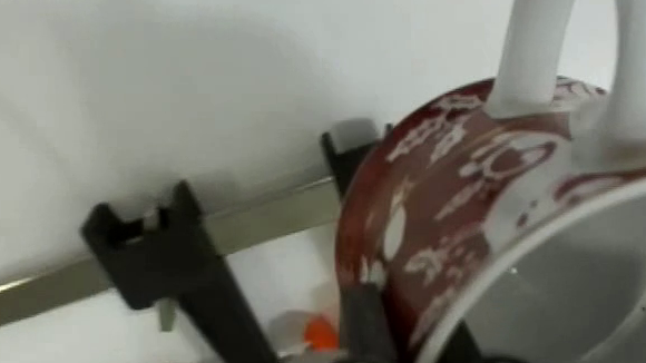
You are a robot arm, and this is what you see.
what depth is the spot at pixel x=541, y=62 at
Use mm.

180 mm

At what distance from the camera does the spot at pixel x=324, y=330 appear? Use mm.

351 mm

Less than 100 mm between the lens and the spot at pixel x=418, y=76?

no

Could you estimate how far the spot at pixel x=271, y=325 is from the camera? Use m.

0.354 m

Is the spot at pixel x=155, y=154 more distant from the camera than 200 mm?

yes

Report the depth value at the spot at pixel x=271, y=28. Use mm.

297 mm

